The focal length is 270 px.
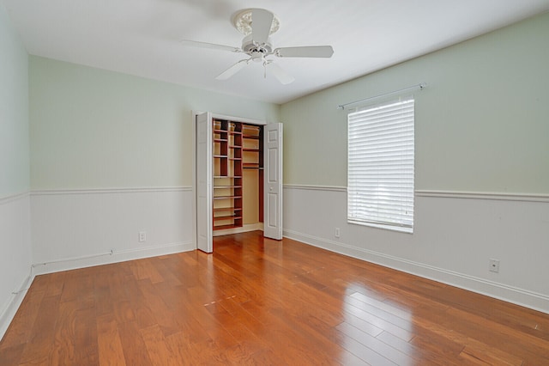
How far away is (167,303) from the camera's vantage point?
94.9 inches

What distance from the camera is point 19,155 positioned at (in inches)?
103

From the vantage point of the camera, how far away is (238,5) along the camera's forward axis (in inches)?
83.4

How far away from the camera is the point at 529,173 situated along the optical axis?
7.66 ft

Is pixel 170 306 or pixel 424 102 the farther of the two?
pixel 424 102

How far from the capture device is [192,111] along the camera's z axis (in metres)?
4.18

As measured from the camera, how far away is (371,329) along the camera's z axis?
200 cm

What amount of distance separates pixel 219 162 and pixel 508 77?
4.04 m

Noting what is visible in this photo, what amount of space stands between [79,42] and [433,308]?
4.16 m

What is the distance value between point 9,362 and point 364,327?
7.50 ft

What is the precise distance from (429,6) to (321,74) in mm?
1592

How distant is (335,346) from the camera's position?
1802mm

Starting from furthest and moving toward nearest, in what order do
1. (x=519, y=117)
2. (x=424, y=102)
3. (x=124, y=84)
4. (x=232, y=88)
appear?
1. (x=232, y=88)
2. (x=124, y=84)
3. (x=424, y=102)
4. (x=519, y=117)

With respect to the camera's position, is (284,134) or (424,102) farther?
(284,134)

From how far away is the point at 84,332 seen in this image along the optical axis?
196 centimetres

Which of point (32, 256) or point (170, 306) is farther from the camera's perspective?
point (32, 256)

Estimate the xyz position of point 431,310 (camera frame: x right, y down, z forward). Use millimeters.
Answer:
(1305, 1062, 2285)

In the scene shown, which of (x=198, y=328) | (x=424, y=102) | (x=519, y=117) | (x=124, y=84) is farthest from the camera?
(x=124, y=84)

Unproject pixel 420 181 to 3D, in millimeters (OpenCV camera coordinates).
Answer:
(1636, -14, 3066)

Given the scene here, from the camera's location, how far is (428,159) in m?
3.00

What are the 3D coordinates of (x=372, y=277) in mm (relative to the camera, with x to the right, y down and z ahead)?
(1094, 1046, 3055)

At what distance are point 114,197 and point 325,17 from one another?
3.22 metres

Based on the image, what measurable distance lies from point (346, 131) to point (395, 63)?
1028 mm
